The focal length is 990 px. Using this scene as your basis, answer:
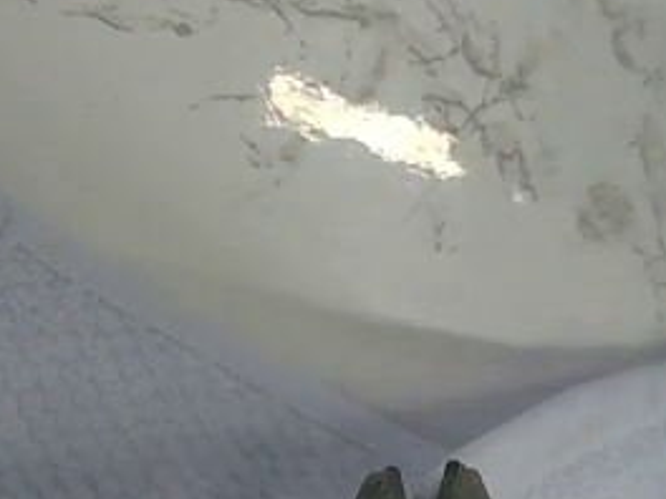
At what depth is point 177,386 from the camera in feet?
0.607

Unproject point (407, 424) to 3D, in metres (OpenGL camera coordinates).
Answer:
(0.015, -0.036, -0.199)

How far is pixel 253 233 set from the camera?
0.624 feet

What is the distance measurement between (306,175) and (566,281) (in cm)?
5.9

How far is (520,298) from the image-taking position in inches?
8.04

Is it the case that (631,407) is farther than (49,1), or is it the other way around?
(631,407)

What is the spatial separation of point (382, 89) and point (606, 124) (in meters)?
0.050

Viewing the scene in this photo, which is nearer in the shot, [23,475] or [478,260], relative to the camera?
[23,475]

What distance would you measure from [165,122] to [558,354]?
0.092 m

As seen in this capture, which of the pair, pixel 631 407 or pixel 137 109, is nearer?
pixel 137 109

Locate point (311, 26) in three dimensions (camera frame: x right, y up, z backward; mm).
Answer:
(-4, 41, -192)

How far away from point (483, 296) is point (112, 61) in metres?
0.083

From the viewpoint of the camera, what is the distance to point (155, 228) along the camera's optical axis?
0.186 metres

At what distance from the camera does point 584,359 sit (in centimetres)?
20.8

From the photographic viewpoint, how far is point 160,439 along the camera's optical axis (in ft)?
0.601

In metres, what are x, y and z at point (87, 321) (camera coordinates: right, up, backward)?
(-0.044, -0.013, -0.182)

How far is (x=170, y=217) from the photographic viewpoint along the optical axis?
187 millimetres

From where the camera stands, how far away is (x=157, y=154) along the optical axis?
7.31 inches

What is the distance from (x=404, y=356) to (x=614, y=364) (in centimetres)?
4.8

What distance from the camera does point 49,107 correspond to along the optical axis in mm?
181
